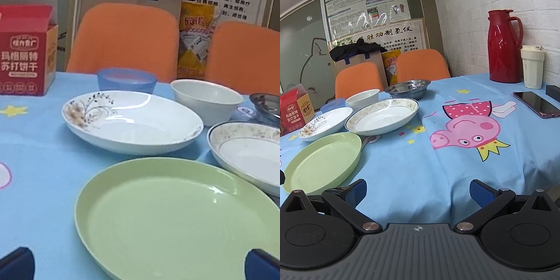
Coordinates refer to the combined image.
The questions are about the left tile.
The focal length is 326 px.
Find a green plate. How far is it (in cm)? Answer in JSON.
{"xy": [183, 227], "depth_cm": 27.3}
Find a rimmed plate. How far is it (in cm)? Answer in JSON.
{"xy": [274, 159], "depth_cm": 40.8}
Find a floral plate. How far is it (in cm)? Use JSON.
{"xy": [133, 122], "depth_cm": 45.4}
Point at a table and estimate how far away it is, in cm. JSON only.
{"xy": [29, 196], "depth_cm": 27.9}
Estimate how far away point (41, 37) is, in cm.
46.2
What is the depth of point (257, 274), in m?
0.124
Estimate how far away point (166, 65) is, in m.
1.003
